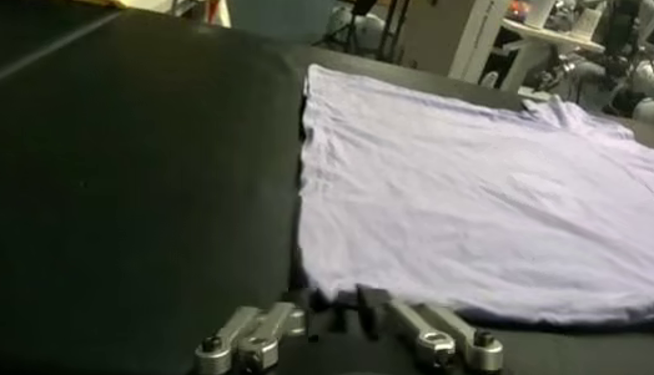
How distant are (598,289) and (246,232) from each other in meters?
0.251

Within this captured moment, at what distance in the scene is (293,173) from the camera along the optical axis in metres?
0.346

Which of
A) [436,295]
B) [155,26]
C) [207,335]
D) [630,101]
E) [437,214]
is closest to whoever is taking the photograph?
[207,335]

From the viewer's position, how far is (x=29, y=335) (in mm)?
179

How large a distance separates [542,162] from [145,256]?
43.4 cm

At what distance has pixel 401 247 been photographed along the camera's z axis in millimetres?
285

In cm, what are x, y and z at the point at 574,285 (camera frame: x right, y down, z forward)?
(17.5, 6.9, 28.8)

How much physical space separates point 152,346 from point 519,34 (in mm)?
1611

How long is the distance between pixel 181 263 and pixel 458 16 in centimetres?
139.8

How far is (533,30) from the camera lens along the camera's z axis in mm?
1390

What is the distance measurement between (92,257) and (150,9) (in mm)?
582

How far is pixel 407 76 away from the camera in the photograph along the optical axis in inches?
25.25

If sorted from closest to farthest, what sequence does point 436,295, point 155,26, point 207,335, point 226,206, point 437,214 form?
point 207,335 < point 436,295 < point 226,206 < point 437,214 < point 155,26

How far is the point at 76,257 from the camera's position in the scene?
222mm

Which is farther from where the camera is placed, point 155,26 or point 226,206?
point 155,26

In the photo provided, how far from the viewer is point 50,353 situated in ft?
0.576

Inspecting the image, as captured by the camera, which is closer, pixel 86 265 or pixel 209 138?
pixel 86 265

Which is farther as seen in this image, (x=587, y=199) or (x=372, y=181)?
(x=587, y=199)

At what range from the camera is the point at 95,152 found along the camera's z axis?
30.7cm

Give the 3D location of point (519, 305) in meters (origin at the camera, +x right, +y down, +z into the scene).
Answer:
(0.122, 0.075, 0.257)

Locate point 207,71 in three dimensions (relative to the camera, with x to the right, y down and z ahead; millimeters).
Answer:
(-140, -136, 482)

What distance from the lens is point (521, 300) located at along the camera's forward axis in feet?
0.861

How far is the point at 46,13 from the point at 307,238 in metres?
0.502
